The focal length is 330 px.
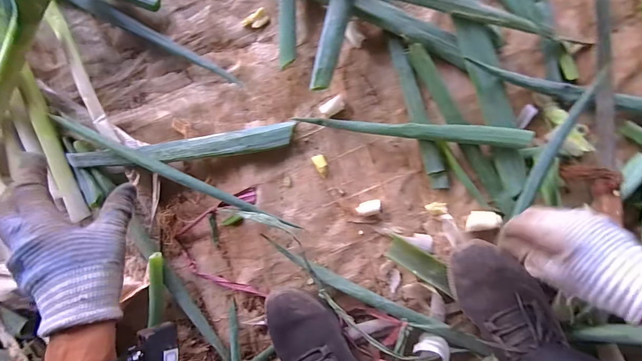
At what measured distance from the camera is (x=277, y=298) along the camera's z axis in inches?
17.11

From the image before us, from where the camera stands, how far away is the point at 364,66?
0.445m

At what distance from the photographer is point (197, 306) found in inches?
19.05

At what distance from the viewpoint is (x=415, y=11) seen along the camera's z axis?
0.435 meters

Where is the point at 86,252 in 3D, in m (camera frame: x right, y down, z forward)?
(-0.174, 0.053, 0.236)

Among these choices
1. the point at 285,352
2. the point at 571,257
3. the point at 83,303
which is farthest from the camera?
the point at 285,352

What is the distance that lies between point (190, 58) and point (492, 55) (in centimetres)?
39.2

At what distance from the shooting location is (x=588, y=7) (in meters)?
0.419

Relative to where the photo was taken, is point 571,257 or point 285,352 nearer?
point 571,257

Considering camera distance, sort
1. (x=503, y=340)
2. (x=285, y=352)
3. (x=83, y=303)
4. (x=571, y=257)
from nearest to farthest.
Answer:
(x=83, y=303) < (x=571, y=257) < (x=503, y=340) < (x=285, y=352)

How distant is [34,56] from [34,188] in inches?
14.30

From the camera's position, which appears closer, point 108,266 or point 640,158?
point 108,266

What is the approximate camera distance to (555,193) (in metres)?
0.418

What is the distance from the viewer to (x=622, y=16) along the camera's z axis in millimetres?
428

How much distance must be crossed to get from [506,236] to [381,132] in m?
0.186

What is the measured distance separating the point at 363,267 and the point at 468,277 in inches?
5.28

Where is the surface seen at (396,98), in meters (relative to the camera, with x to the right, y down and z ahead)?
(0.103, -0.112, 0.444)

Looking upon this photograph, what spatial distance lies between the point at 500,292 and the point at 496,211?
0.102 meters

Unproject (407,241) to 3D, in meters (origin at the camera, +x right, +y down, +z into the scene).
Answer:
(0.118, 0.083, 0.449)

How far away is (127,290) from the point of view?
0.476 metres

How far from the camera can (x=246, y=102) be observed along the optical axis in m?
0.461

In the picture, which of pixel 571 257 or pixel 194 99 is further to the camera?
pixel 194 99

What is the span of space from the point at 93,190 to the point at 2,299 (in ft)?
0.685
